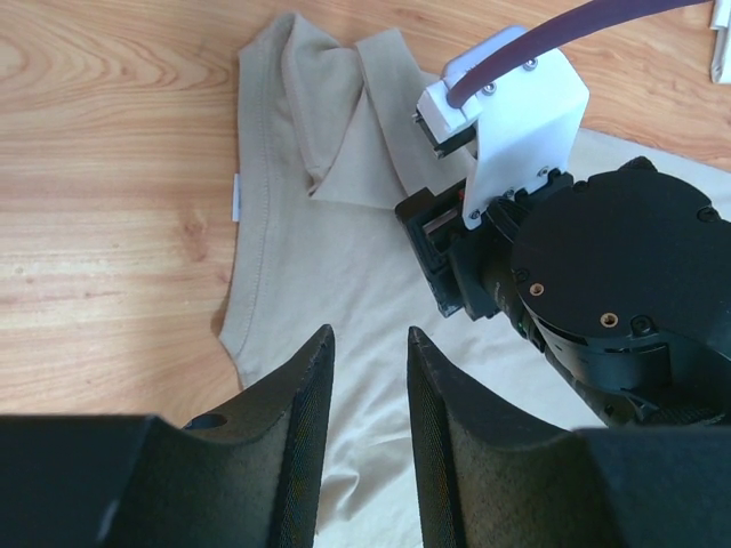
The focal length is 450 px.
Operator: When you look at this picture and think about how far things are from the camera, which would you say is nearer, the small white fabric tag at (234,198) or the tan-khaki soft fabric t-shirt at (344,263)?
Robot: the small white fabric tag
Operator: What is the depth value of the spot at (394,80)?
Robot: 29.8 centimeters
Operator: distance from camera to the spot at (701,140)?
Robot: 50.8 centimeters
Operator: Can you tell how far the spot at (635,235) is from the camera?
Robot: 12.3 centimeters
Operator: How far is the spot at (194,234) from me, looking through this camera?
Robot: 27.9 centimeters
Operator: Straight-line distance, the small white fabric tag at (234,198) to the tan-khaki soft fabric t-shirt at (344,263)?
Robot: 9.0 centimeters
